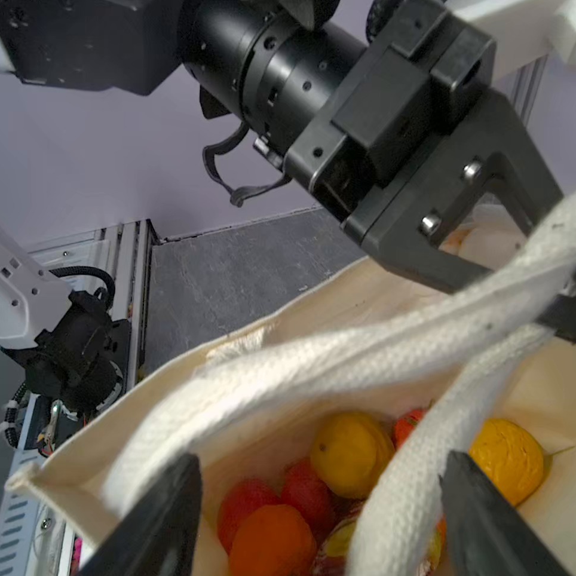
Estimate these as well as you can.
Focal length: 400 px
To align with the gripper, the orange-yellow fruit at (272, 550) must be shifted in the image frame to the right.
To avoid the red fruit at (248, 495), the gripper should sidestep right.
Left/right direction to push the red fruit at (248, 495) to the yellow fruit at (507, 452): right.
In this shot, the vertical image direction of the orange-yellow fruit at (272, 550) with respect to the yellow fruit at (507, 452) is down.
